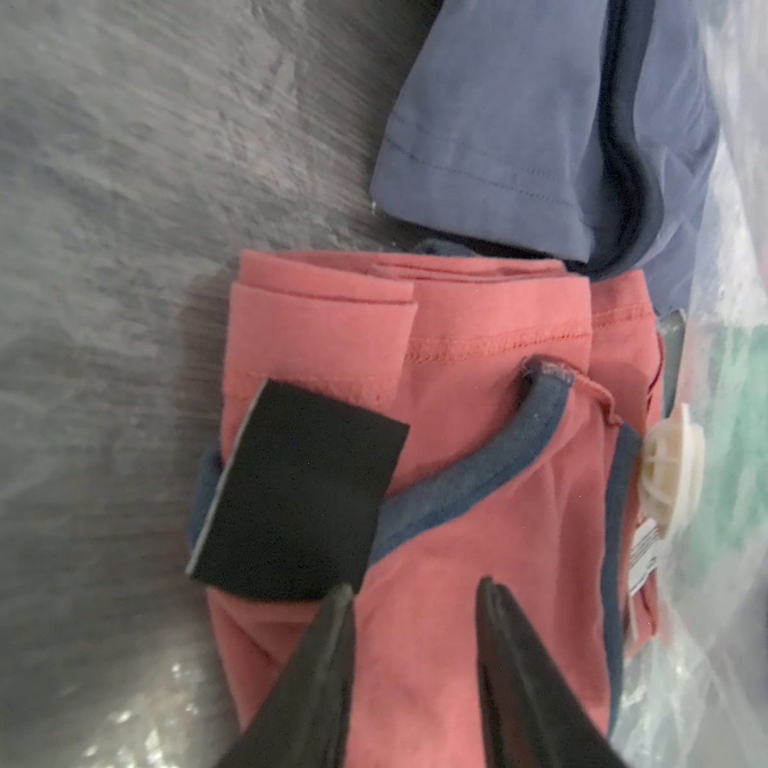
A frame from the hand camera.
Question: Would a 0.04m advance of the TCP along its approach vector fall short of the blue shirt at (518, 132)? True or false?
Answer: True

Question: left/right + up/down from the gripper axis to the blue shirt at (518, 132)
Report lengths in meters. Round it. Positive means right and up.
Answer: (+0.04, +0.09)

